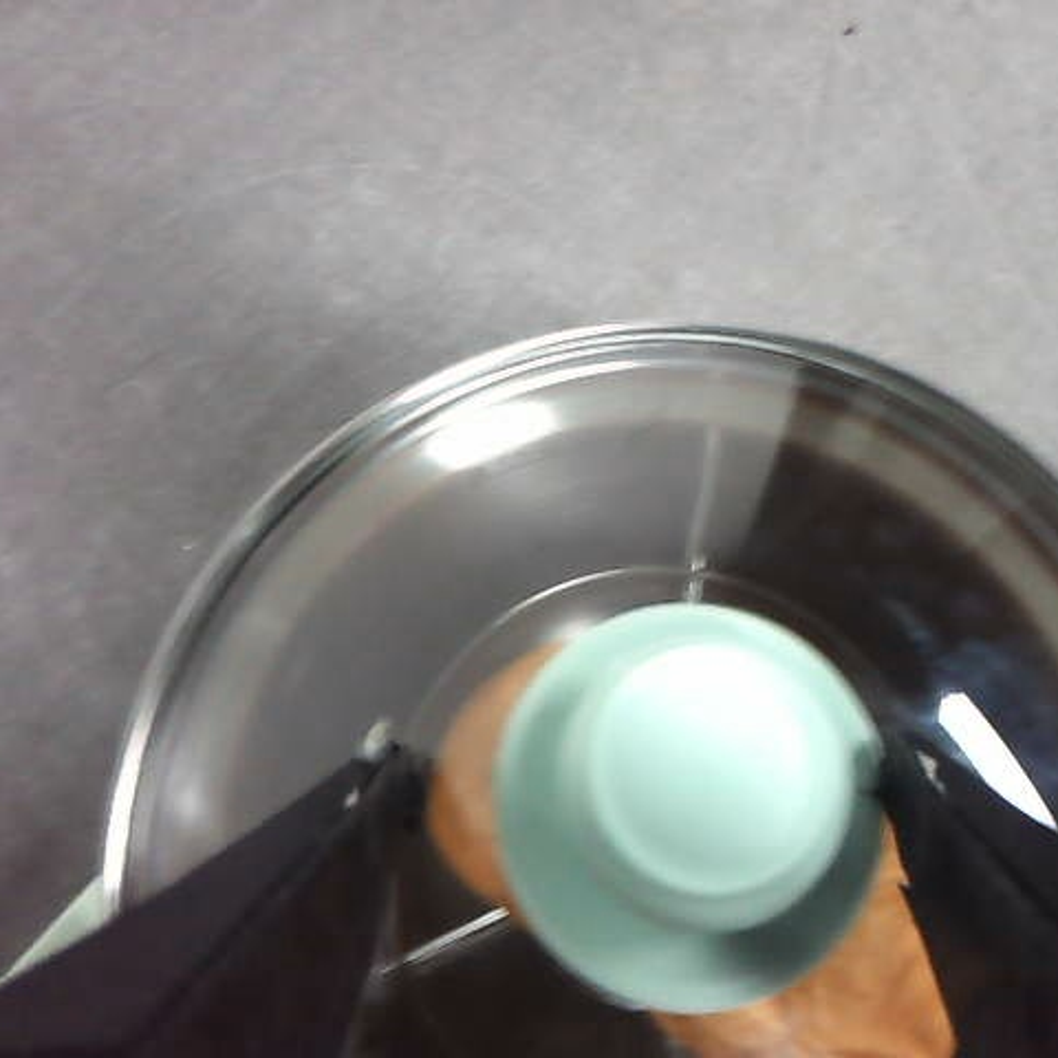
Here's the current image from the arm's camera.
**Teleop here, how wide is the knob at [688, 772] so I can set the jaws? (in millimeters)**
Around 48 millimeters, I'd say.

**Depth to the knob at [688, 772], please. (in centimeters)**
The knob at [688, 772] sits about 10.7 centimeters away.

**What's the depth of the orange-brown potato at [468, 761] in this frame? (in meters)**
Around 0.167 meters.

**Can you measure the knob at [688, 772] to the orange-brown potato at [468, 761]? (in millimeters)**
approx 70 millimeters

